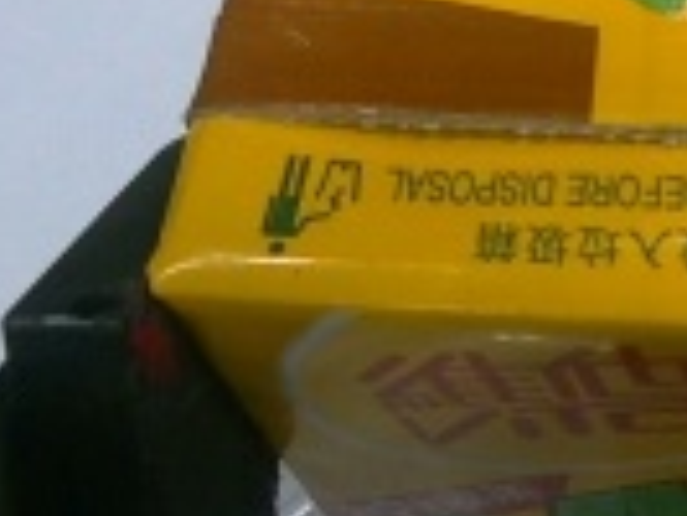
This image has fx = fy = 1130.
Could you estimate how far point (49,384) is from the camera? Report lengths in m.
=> 0.076m
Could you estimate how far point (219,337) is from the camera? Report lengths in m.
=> 0.078m
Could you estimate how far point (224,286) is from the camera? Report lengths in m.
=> 0.072m
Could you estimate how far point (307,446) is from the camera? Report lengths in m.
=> 0.093m
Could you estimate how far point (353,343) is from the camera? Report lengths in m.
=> 0.074m
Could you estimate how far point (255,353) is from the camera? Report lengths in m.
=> 0.079m
